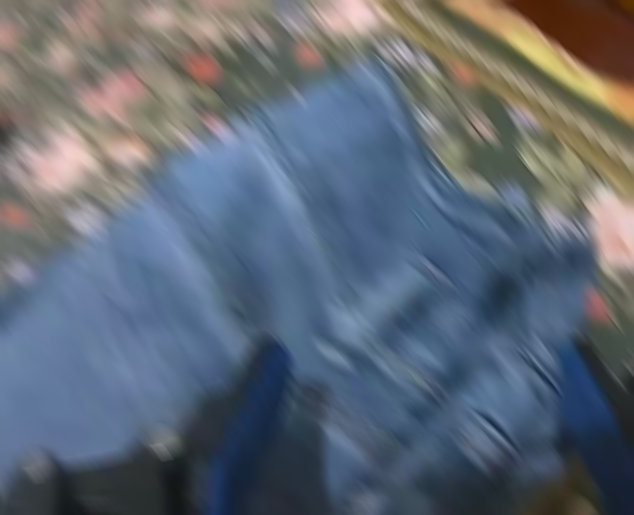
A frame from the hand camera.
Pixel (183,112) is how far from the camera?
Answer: 34.0 cm
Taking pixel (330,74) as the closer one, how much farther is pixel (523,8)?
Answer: 79.5 cm
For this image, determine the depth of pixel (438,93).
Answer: 31.4 cm
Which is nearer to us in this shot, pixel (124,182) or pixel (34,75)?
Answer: pixel (124,182)
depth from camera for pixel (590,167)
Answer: 25.8 cm
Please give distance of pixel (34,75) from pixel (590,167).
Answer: 55.0 cm
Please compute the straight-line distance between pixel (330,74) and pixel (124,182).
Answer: 17.0 cm
